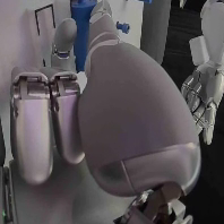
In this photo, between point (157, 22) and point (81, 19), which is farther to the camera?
point (157, 22)

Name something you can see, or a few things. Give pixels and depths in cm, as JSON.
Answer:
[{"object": "blue peg", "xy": [82, 24], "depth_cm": 12.8}]

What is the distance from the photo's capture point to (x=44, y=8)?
0.338 ft

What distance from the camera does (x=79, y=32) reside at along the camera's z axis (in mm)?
133

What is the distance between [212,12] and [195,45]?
6.8cm

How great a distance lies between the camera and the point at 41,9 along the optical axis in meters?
0.101

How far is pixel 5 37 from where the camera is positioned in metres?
0.093

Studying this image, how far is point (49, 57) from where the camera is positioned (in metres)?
0.139

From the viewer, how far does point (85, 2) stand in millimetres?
124

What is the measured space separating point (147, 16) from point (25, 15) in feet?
1.125

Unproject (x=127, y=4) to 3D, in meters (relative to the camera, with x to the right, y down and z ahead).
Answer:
(0.030, -0.145, 0.230)

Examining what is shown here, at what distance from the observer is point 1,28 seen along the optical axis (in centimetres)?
8.8

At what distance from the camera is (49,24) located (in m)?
0.123

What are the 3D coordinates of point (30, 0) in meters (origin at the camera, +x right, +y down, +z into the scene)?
(-0.067, -0.072, 0.098)

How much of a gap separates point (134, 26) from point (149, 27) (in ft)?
0.491
